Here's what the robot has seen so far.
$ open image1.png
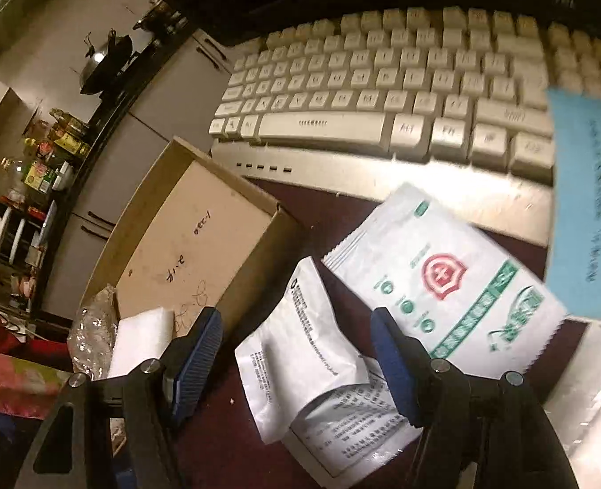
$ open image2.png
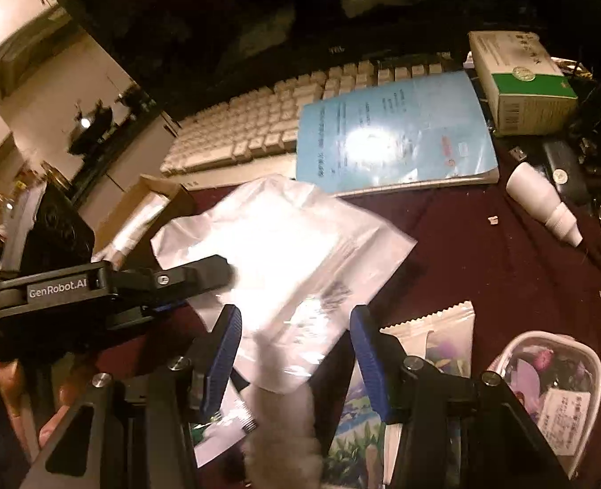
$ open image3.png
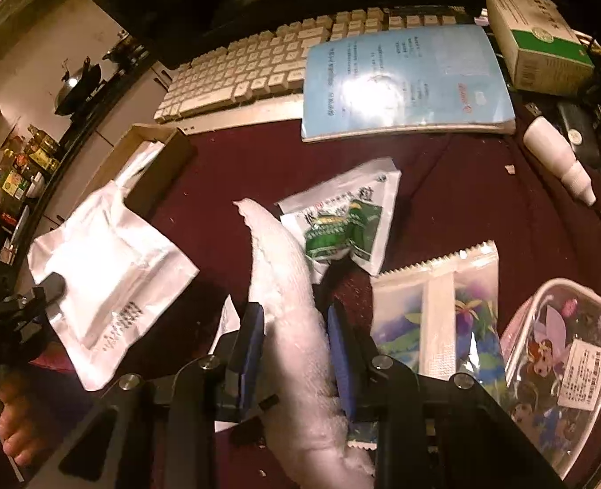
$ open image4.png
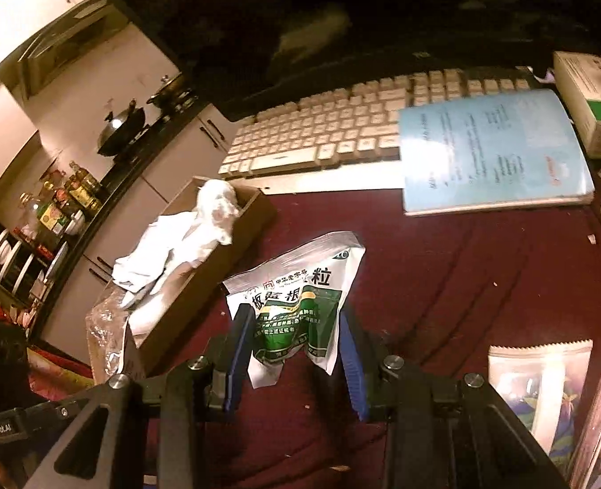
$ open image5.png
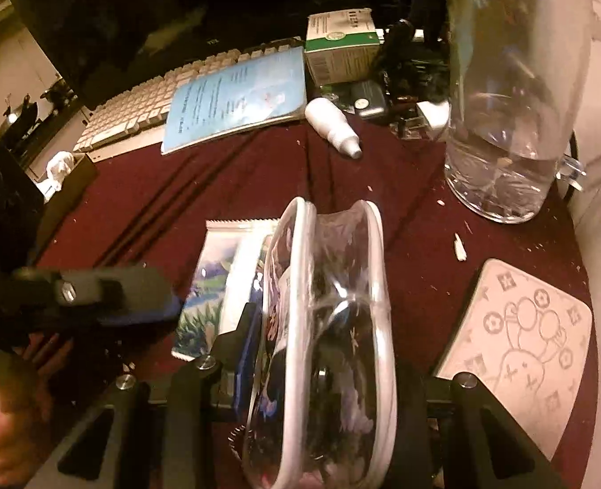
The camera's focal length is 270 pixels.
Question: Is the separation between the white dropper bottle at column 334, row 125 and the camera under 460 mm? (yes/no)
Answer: yes

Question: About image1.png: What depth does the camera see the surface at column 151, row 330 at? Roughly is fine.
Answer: roughly 177 mm

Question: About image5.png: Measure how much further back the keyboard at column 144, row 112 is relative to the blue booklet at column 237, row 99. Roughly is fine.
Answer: roughly 57 mm

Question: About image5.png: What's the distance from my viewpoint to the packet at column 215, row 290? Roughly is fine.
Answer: roughly 146 mm

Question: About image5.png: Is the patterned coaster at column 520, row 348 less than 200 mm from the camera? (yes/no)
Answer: yes

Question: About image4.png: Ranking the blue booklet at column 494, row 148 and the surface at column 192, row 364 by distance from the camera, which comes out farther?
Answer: the blue booklet at column 494, row 148

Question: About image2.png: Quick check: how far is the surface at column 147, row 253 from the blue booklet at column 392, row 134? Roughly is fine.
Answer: roughly 266 mm

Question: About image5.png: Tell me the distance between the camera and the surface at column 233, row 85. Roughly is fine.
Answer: roughly 248 mm

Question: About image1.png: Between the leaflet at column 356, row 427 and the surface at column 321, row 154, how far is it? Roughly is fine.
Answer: roughly 160 mm

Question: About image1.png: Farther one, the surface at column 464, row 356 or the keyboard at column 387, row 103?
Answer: the keyboard at column 387, row 103

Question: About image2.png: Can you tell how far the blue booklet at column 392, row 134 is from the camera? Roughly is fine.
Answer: roughly 191 mm

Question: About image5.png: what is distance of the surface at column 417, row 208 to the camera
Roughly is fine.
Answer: roughly 147 mm

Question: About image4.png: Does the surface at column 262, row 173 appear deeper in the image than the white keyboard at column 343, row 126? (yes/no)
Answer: yes

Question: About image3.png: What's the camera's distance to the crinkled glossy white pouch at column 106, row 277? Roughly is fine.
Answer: roughly 125 mm

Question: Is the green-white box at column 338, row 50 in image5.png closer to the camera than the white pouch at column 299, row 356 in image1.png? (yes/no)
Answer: no

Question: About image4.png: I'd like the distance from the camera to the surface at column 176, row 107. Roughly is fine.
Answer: roughly 1102 mm

